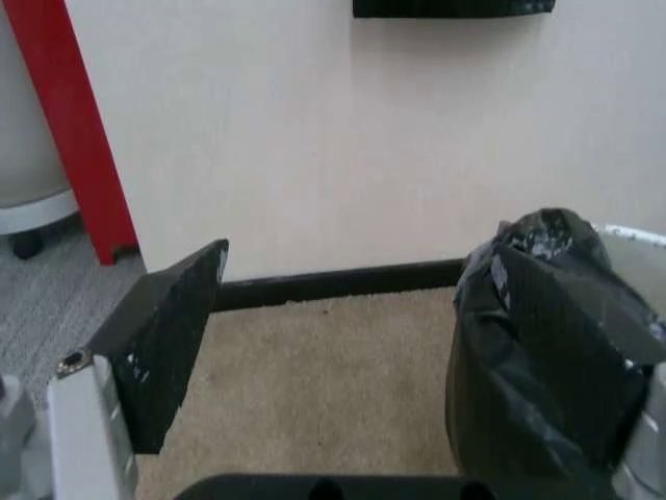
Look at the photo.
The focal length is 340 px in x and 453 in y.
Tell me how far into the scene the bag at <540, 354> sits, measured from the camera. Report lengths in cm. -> 10.0 cm.
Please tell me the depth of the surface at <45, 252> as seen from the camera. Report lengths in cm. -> 82.4 cm.
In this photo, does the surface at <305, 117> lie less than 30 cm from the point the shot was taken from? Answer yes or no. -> No.
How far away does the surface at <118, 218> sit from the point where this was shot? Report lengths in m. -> 0.759 m.
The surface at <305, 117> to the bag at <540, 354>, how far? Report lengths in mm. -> 493 mm.
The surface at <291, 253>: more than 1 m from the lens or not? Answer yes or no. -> No.
